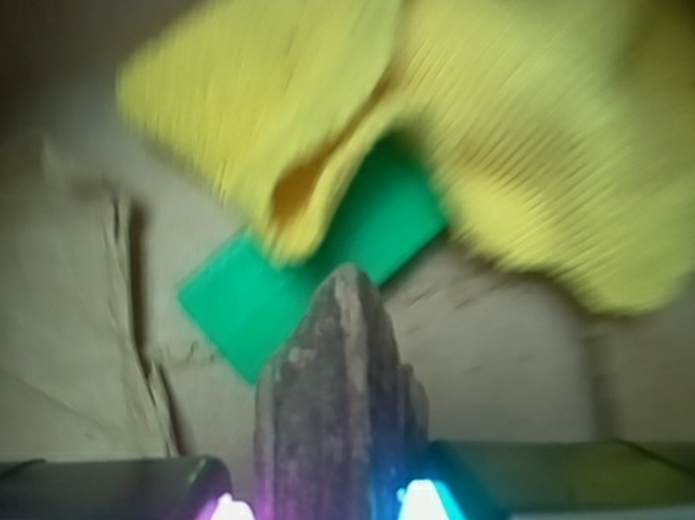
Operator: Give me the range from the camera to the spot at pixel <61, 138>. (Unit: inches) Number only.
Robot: 5.1
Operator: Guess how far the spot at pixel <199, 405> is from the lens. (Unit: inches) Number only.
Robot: 4.9
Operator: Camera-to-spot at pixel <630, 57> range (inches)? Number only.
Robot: 4.8
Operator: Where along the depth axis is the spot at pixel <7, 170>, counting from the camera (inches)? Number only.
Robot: 5.1
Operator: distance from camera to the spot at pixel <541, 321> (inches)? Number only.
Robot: 5.2
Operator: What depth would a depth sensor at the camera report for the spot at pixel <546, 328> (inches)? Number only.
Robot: 5.1
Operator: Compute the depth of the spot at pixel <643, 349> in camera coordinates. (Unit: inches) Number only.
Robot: 5.1
